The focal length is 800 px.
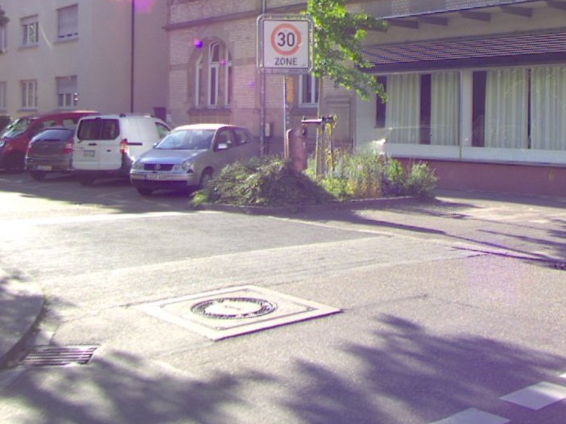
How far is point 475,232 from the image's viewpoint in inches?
423

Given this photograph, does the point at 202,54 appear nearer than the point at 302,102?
No

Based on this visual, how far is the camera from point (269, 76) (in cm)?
2288

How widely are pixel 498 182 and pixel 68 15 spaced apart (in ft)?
74.9

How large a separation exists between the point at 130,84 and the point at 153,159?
17197 millimetres

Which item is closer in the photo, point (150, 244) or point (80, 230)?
point (150, 244)

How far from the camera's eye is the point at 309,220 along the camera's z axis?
12.0 metres

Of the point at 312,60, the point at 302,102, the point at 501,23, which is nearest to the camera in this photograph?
the point at 312,60

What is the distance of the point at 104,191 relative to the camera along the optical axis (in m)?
17.9

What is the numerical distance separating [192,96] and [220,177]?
41.3 ft

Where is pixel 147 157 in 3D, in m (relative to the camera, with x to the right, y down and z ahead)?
(-2.82, -1.11, 16.74)

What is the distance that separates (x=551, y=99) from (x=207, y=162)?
288 inches

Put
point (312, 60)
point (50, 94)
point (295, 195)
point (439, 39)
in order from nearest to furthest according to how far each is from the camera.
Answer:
point (295, 195)
point (312, 60)
point (439, 39)
point (50, 94)

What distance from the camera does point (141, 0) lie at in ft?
108

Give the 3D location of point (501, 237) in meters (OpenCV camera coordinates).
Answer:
(2.83, 0.32, 10.39)

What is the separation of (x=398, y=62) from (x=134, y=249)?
455 inches

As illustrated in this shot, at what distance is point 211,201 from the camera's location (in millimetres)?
13955

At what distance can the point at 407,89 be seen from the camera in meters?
19.5

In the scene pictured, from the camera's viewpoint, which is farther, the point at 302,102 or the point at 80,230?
the point at 302,102

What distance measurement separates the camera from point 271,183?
13293 millimetres

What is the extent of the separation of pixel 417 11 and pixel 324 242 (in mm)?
9020

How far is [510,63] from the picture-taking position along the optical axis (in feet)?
53.8

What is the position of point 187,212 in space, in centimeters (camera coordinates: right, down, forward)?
(-150, -1, 1266)
